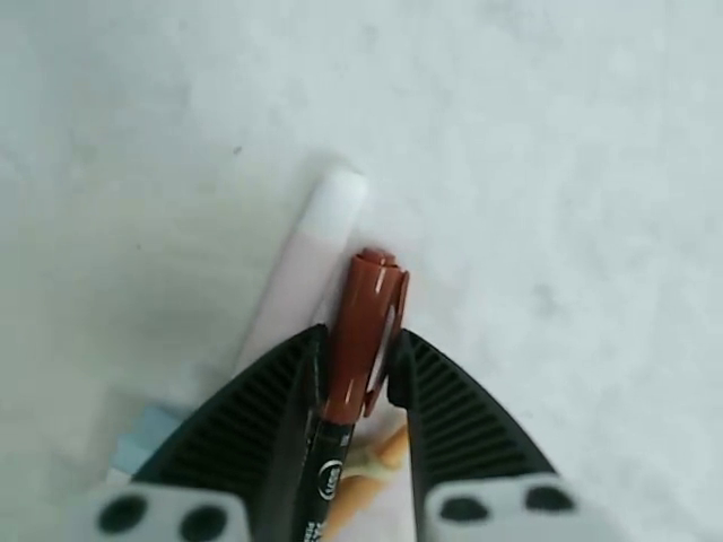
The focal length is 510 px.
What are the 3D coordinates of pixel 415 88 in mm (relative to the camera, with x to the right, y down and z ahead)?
(9, -39, 108)

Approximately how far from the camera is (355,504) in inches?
5.44

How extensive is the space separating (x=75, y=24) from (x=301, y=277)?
73mm

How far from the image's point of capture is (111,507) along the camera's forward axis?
0.253 feet

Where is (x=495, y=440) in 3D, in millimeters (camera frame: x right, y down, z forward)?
(23, 31, 94)

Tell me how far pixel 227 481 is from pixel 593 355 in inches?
3.55

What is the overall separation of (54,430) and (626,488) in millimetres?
162

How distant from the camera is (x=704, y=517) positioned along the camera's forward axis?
141mm

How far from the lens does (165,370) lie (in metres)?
0.14

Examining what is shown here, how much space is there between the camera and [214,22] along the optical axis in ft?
0.35

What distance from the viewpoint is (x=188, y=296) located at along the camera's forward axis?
0.13 meters

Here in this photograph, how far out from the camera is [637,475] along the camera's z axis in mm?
138

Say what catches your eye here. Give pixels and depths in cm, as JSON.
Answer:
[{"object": "red-brown cap", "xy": [368, 299], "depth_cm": 12.5}, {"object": "white round-tipped stick", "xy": [321, 226], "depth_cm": 12.2}]

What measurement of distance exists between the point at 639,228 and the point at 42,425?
0.17 metres

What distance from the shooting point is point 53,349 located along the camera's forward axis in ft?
0.46
